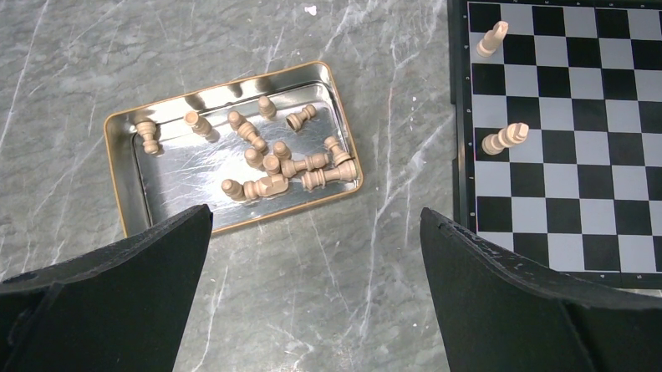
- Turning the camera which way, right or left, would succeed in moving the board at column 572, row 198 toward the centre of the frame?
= right
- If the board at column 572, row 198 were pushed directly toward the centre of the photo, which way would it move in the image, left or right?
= left
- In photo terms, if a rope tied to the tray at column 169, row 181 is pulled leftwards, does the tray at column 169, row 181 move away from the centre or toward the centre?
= away from the centre
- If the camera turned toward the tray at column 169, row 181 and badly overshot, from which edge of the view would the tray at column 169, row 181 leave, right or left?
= right
